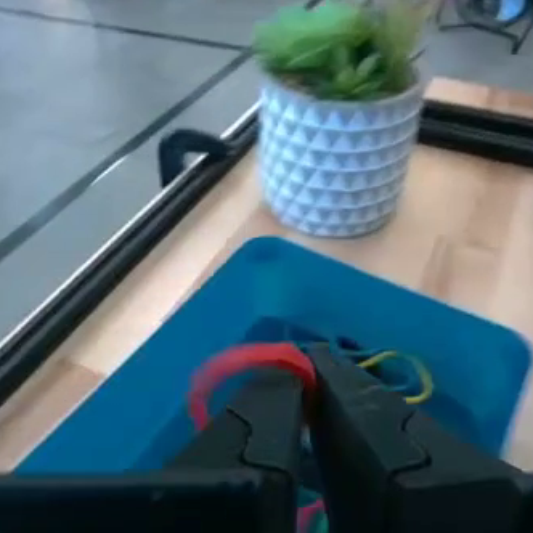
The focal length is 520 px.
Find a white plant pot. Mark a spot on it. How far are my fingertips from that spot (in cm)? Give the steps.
Where the fingertips would meet: at (304, 365), depth ~ 11.0 cm
White plant pot: at (336, 143), depth ~ 38.6 cm
Forward = object depth - fingertip depth = 38.6 - 11.0 = 27.6 cm
Right of the fingertips ~ 4.9 cm
Down from the fingertips ~ -11.6 cm
Straight-line distance = sqrt(forward**2 + right**2 + down**2) = sqrt(27.6**2 + 4.9**2 + (-11.6)**2) = 30.3 cm
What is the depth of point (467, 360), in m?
0.314
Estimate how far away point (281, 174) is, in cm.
42.9
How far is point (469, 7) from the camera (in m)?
3.410
